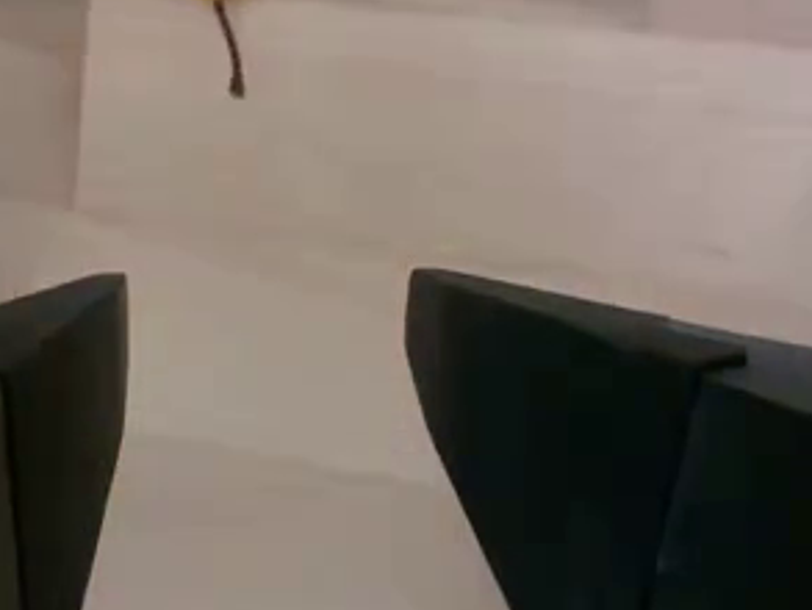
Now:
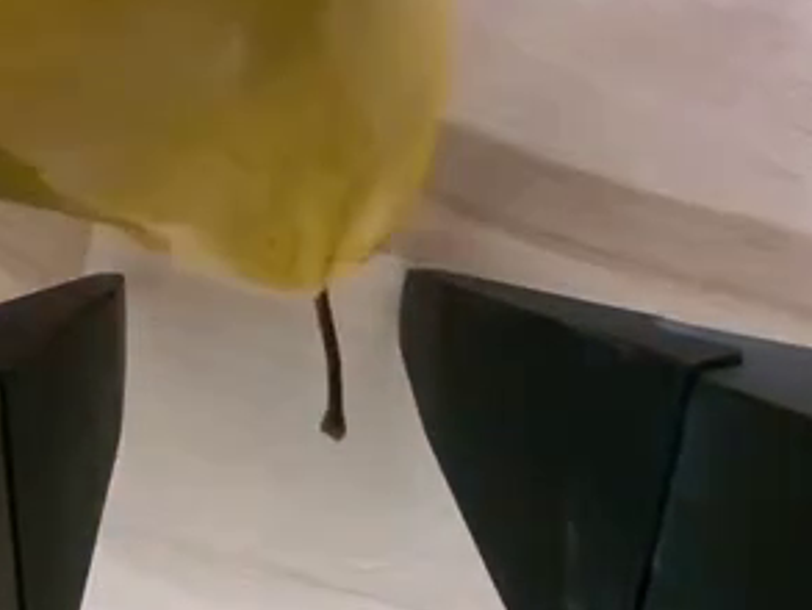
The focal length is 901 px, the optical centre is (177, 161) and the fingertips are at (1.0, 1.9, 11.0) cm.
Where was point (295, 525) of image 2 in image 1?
[238, 193]
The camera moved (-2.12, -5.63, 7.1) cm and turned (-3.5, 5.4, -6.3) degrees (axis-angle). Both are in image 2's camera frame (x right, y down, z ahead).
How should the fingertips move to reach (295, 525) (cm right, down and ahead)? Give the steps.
Same point in image 1: (238, 193)
Lens distortion: small
Corrected for the turn = (238, 193) rotated by (3.5, -5.4, 6.3) degrees = (152, 140)
Parallax in y = 140 - 525 = -385 px
Pixels from centre = 140 - 161 = -21 px
Depth = (focal length * move down - pixels from centre * move ahead) / parallax = (901 * (-5.63) - (-21) * 7.1) / (-385) = (-5072.63 - (-149.1)) / (-385) = -4923.53 / (-385) = 12.8 cm
Right of the camera = (x - centre x) * depth / focal length = (295 - 177) * 12.8 / 901 = 1.7 cm
Down from the camera = (y - centre y) * depth / focal length = (525 - 161) * 12.8 / 901 = 5.2 cm
Offset = (right, down, depth) - fingertips = (1.7, 5.2, 12.8) - (1.0, 1.9, 11.0) = (0.7, 3.3, 1.8) cm
Would the fingertips close on that exact spot? no
